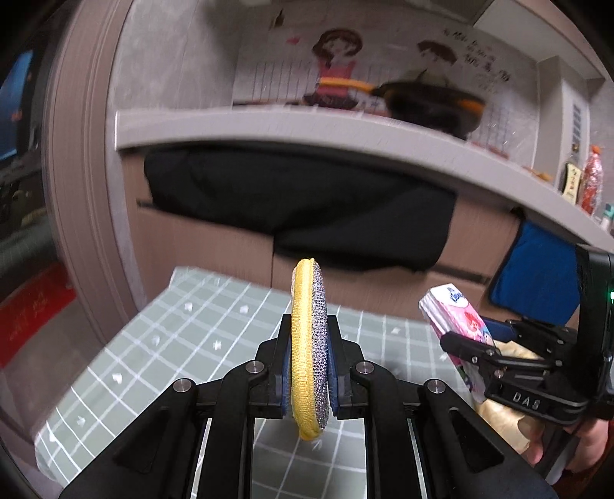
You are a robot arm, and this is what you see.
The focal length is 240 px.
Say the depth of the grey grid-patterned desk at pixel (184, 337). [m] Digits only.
0.329
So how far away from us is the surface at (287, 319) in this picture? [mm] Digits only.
113
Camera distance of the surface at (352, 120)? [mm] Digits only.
300
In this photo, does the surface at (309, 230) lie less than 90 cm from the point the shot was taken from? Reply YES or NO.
YES.
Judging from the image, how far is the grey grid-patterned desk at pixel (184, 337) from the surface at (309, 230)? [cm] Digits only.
28.1
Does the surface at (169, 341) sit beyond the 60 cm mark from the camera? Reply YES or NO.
NO.
